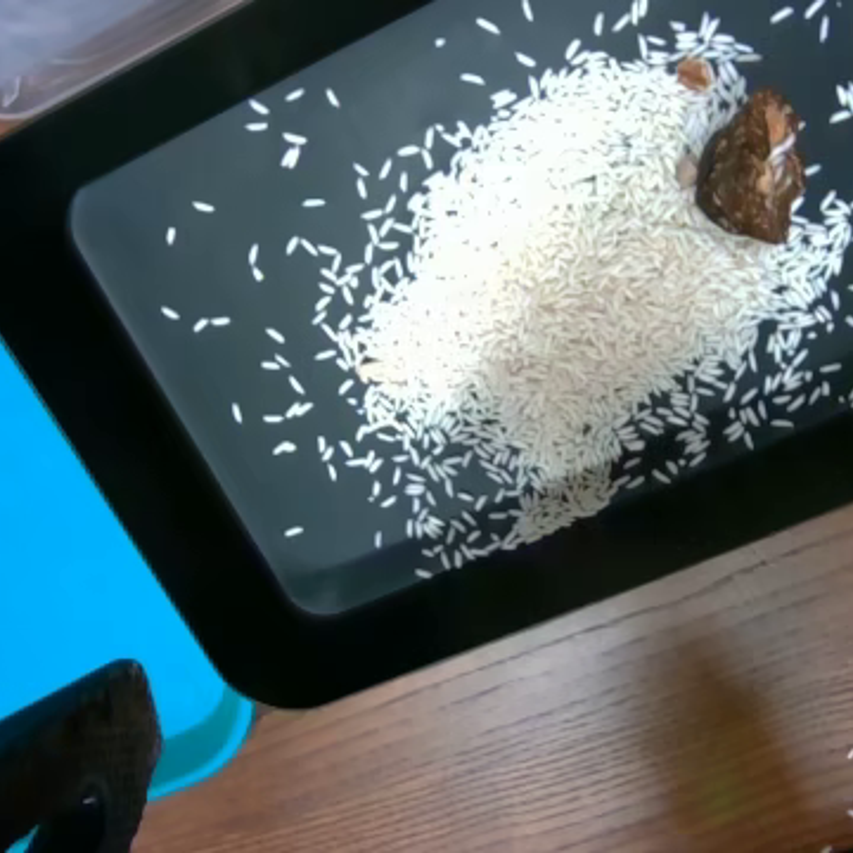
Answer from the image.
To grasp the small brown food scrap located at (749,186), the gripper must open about 1.1 inches.
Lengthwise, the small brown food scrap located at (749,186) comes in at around 1.6 inches.
